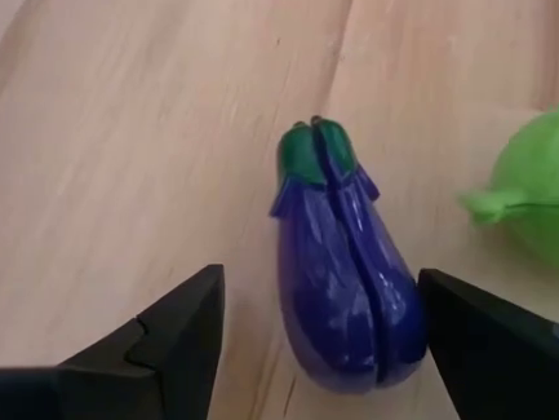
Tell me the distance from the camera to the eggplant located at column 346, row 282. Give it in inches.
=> 3.8 inches
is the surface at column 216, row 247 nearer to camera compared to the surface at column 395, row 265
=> No
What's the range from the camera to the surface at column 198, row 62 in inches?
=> 6.4 inches
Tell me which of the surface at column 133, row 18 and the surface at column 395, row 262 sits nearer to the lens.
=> The surface at column 395, row 262
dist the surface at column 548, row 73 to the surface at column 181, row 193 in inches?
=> 5.4 inches
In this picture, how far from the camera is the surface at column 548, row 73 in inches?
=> 5.9 inches
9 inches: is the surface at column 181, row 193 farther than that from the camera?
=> No
